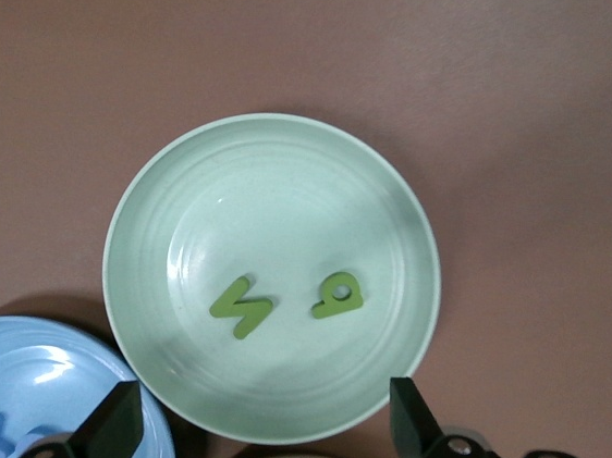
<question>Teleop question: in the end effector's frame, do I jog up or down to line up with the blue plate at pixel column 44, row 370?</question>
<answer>down</answer>
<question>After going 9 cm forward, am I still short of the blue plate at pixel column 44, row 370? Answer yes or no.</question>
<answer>yes</answer>
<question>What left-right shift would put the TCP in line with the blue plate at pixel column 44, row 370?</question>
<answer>16.2 cm left</answer>
